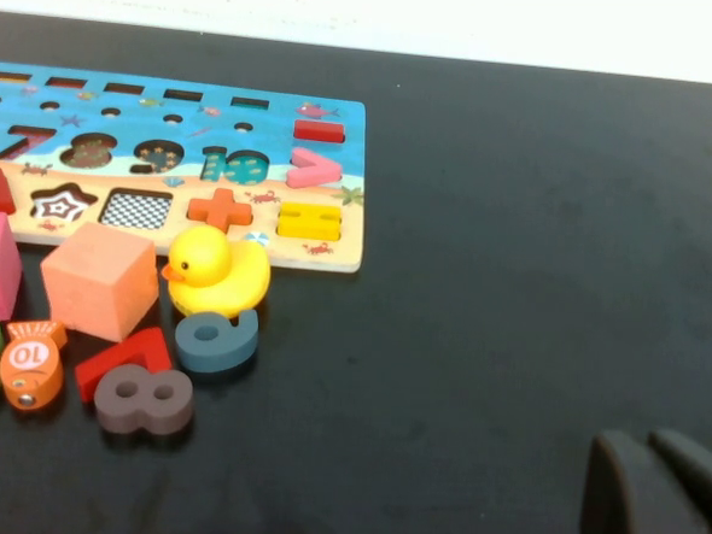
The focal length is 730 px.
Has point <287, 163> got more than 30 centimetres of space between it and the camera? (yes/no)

Yes.

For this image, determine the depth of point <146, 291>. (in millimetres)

292 millimetres.

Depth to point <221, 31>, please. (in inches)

20.6 inches.

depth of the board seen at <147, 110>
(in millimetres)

411 millimetres.

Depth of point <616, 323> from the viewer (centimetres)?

33.1 centimetres.

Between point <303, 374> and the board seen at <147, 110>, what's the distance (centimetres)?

20.6 centimetres.

